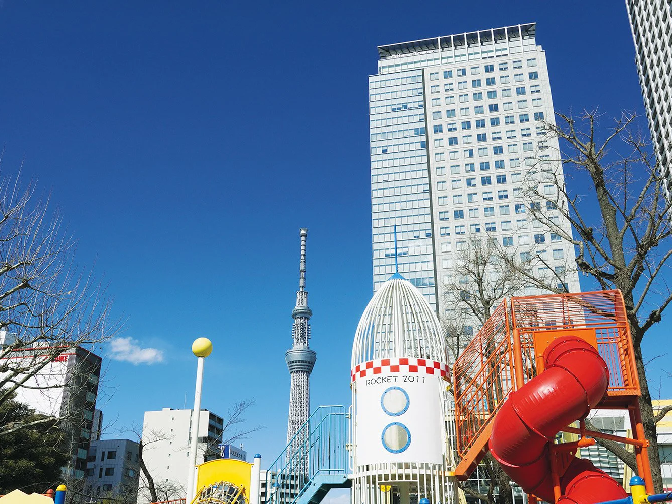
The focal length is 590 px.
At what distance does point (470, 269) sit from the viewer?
2379cm

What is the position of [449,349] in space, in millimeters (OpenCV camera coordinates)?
(5382, 4583, 27758)

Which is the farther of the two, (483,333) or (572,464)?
(483,333)

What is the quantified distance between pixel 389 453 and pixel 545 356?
14.7 feet

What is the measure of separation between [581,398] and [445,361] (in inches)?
228

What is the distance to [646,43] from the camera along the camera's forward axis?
2997 inches

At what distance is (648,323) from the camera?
39.8 feet

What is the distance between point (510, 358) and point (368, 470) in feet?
14.5

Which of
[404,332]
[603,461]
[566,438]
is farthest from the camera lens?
[603,461]

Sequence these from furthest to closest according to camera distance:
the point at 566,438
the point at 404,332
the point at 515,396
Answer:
1. the point at 566,438
2. the point at 404,332
3. the point at 515,396

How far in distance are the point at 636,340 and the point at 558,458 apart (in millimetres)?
3386

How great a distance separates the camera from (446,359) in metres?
15.4

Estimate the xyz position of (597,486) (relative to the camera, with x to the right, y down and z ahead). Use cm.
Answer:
(435, 390, 977)

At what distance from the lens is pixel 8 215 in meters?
13.9

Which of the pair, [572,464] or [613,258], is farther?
[613,258]

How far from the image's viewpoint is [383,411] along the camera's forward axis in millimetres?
14076

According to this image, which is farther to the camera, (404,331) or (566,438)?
(566,438)

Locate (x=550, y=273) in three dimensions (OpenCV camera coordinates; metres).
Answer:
(25.16, 2.51, 68.84)

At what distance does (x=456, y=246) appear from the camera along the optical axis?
79914 millimetres

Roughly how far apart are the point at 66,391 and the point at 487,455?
54.5 m

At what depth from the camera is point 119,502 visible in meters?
36.8

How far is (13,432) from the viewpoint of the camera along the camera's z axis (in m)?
13.6

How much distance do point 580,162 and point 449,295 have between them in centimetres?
6003
